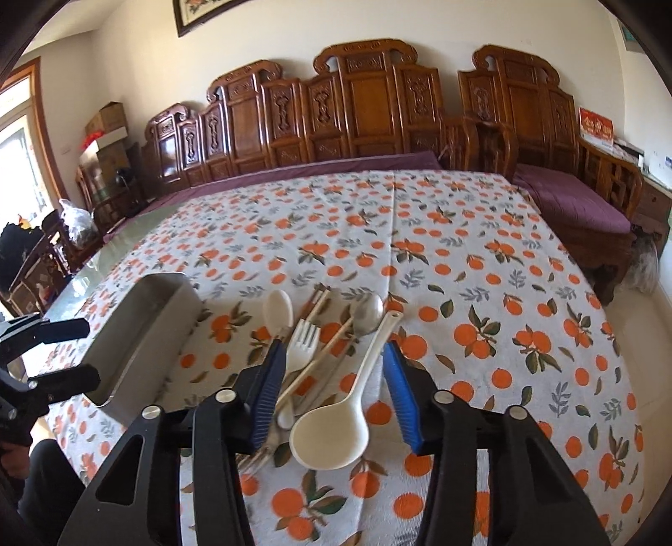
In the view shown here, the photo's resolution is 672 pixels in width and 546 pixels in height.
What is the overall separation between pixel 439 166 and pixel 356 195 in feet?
2.060

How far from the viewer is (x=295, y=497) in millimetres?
144

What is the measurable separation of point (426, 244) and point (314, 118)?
1.142m

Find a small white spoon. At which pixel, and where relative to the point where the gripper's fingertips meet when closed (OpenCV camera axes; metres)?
(277, 310), offset (-0.064, -0.007, 0.154)

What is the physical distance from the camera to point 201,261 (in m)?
0.426

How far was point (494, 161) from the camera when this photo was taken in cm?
69.1

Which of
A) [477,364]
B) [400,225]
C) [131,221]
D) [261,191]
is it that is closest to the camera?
[477,364]

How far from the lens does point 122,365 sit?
0.261m

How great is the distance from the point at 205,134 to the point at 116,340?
1552 millimetres

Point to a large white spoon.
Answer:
(336,424)

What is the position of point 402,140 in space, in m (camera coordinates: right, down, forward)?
(0.328, -0.693, 1.093)

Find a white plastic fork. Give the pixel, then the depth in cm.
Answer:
(303, 342), 23.2 cm

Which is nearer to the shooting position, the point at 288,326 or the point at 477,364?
the point at 477,364

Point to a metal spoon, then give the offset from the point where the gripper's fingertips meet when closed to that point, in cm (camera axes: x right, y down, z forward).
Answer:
(370, 311), offset (3.6, -0.8, 13.5)

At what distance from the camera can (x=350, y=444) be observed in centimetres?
15.9

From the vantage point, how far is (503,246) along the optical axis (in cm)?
32.1

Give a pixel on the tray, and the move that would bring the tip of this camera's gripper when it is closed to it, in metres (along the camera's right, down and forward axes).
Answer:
(139, 332), offset (-0.299, 0.038, 0.178)

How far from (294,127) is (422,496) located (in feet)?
4.793

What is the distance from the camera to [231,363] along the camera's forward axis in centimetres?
25.0

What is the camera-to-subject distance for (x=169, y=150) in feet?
4.624

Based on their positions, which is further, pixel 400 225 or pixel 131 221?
pixel 131 221

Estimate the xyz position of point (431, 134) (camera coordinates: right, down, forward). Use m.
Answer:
(0.468, -0.719, 1.034)
